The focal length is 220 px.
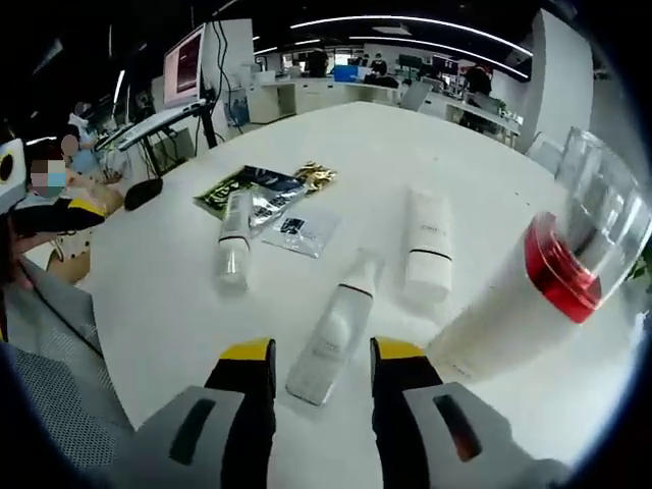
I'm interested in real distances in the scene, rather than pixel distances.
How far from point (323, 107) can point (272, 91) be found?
1288 mm

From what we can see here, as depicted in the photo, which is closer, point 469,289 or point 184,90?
point 469,289

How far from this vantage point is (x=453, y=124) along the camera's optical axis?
2.182 feet

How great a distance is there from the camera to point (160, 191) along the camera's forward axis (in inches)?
13.10

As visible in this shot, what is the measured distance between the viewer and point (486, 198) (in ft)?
0.928

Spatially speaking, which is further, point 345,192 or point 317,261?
point 345,192

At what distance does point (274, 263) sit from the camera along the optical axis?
0.675ft

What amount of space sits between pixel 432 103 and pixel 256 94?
2.707 metres

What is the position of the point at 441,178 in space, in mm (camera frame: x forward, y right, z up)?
(319, 205, 115)

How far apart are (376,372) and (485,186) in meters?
0.400

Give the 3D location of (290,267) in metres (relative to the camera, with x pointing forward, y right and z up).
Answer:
(0.201, -0.030, -0.021)

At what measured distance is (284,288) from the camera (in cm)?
18.5

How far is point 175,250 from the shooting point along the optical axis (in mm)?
223

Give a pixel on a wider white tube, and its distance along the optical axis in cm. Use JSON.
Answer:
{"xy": [429, 245], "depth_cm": 17.6}

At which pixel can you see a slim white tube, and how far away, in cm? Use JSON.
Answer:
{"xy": [336, 326], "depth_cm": 13.1}

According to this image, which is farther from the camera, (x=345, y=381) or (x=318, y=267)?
(x=318, y=267)

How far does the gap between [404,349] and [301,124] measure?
0.621 metres

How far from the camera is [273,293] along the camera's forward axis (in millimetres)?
182

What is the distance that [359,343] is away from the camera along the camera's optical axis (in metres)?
0.148
